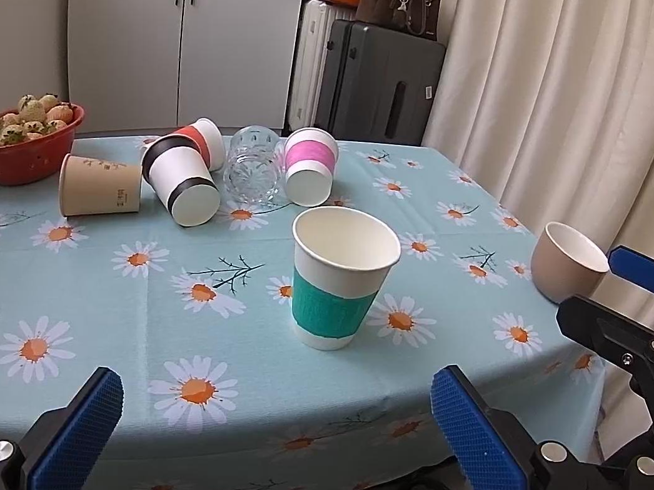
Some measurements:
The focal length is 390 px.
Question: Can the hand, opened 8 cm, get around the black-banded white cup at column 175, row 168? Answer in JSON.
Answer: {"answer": true}

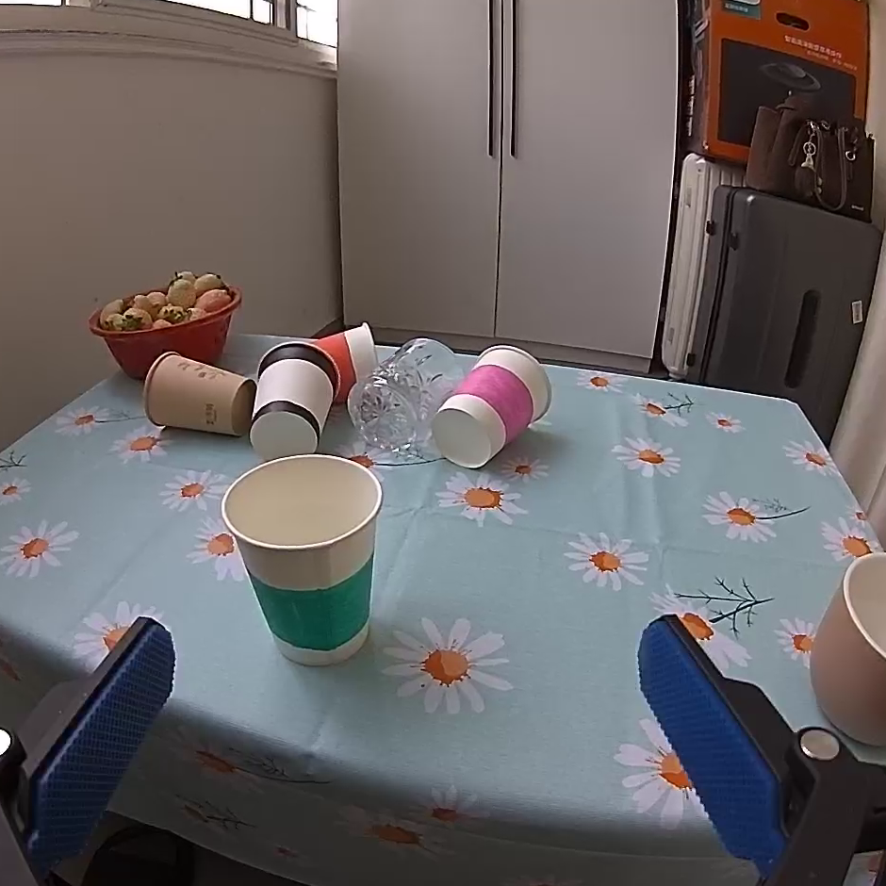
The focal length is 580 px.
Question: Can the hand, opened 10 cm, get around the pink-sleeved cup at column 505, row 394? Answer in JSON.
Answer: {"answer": true}

